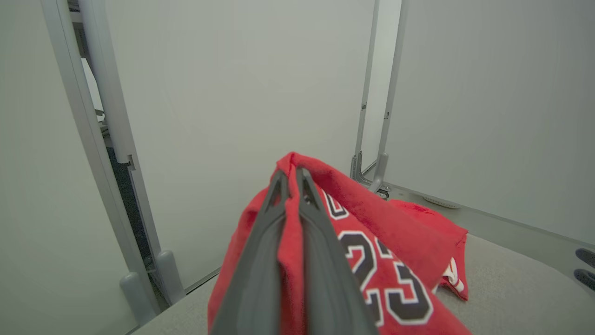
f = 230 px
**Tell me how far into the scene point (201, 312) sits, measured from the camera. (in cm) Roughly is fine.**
30 cm.

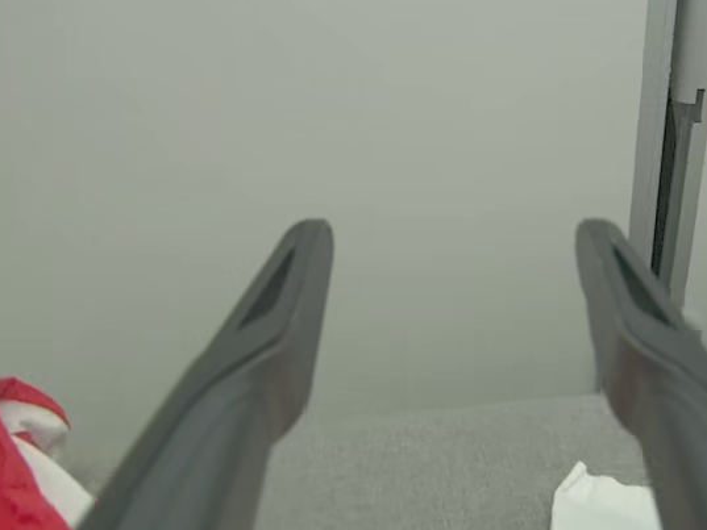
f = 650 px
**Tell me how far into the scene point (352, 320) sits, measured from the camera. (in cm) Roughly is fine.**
68 cm.

